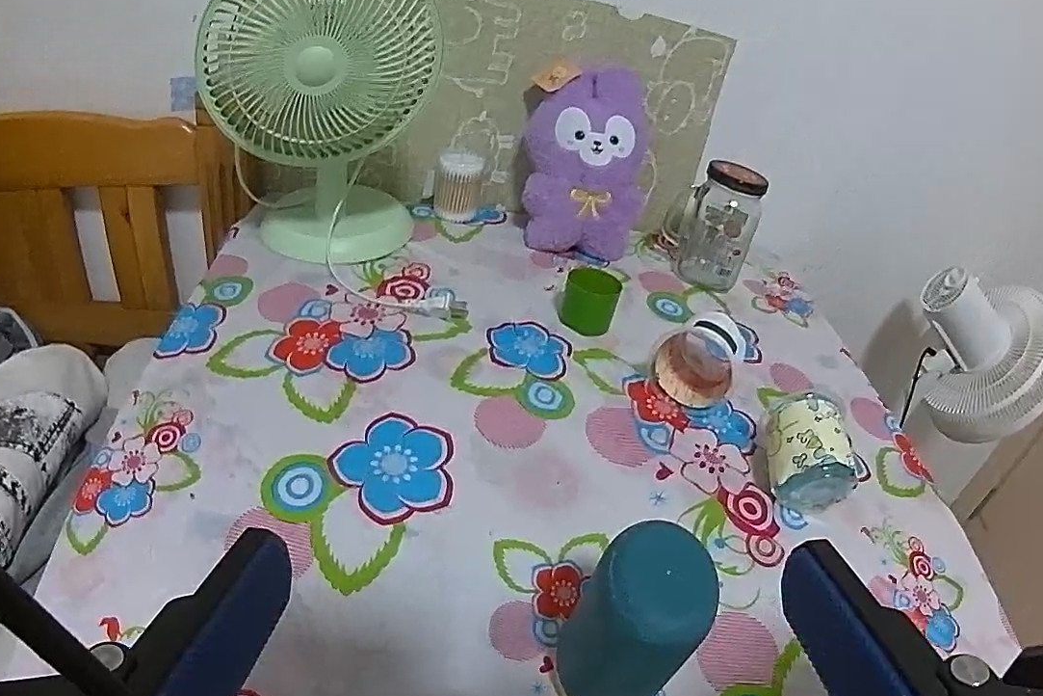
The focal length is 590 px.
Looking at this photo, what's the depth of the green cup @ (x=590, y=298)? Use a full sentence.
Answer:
The distance between the lens and the green cup @ (x=590, y=298) is 53.5 centimeters.
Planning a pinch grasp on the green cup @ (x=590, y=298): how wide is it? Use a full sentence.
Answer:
A grasp on the green cup @ (x=590, y=298) requires a jaw opening of about 5.5 centimeters.
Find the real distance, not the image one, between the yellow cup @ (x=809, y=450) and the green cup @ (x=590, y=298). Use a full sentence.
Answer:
The 3D distance between the yellow cup @ (x=809, y=450) and the green cup @ (x=590, y=298) comes to 23.8 centimeters.
